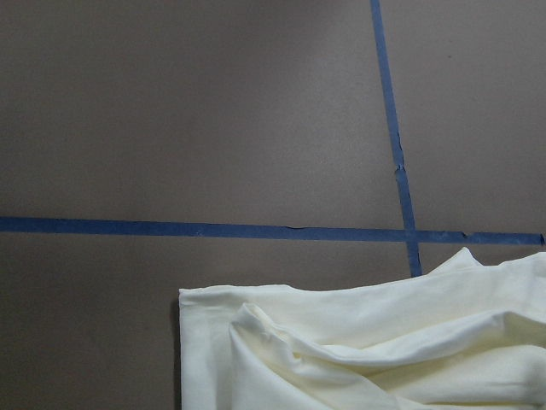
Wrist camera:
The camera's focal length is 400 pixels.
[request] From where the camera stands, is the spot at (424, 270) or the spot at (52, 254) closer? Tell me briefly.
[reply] Closer: the spot at (52, 254)
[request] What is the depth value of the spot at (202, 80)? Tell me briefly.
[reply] Estimated at 32.9 cm.
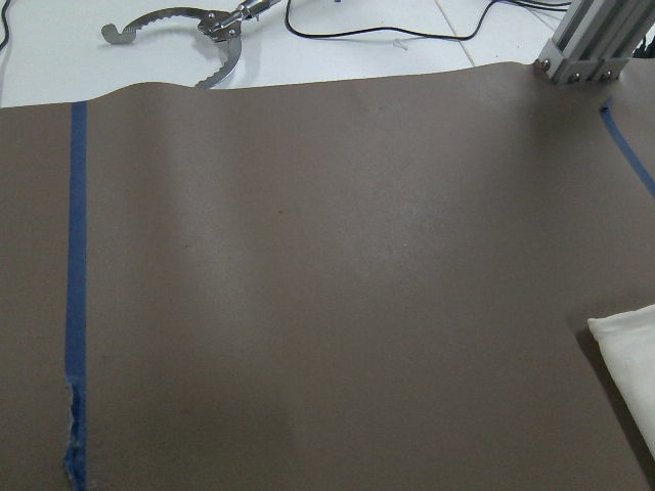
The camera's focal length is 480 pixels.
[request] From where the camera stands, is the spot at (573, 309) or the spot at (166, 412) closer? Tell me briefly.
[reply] Closer: the spot at (166, 412)
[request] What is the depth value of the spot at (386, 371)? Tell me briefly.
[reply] Estimated at 25.9 cm.
